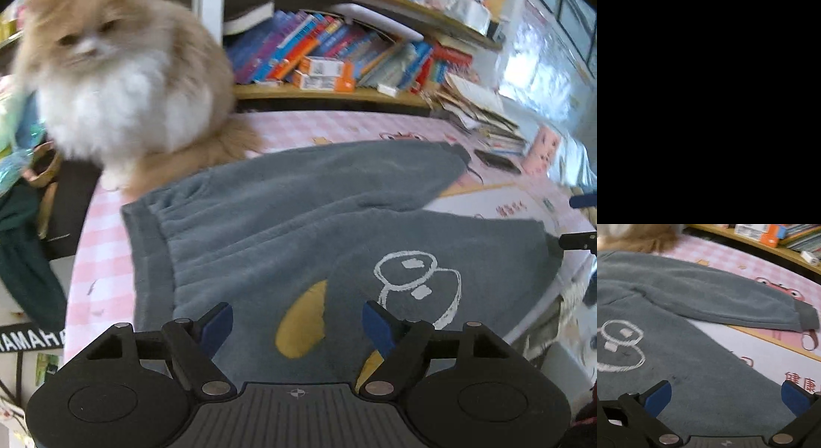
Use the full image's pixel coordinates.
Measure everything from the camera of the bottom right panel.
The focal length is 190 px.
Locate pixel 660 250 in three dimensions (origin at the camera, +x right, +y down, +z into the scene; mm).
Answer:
(-141, -240, 502)

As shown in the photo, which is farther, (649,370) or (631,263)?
(631,263)

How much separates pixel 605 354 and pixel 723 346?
0.194 meters

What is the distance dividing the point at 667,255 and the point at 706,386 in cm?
38.6

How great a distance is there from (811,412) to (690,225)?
689 millimetres

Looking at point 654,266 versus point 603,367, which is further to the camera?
point 654,266

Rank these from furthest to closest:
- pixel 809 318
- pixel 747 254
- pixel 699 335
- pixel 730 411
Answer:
pixel 747 254, pixel 809 318, pixel 699 335, pixel 730 411

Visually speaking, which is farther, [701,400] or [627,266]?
[627,266]

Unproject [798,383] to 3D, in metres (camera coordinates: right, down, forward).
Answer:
(0.152, 0.083, 0.303)

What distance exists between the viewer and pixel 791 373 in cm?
31.6

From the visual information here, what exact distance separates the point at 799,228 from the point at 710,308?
18.07 inches

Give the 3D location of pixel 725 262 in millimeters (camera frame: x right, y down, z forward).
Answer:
(44, -208, 520)

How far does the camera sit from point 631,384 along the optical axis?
25.3 cm

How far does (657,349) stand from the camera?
0.969 feet

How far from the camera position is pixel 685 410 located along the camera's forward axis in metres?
0.243

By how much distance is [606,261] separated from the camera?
40.6 cm

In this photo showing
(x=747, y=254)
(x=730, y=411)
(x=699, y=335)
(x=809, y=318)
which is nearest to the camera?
(x=730, y=411)

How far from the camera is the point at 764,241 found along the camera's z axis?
56.3cm

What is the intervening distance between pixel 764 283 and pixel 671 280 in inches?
9.60

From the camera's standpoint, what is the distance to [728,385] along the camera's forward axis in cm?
27.9

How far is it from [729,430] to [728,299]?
0.251 m

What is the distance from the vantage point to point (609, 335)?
293 millimetres

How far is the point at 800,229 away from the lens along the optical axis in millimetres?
530
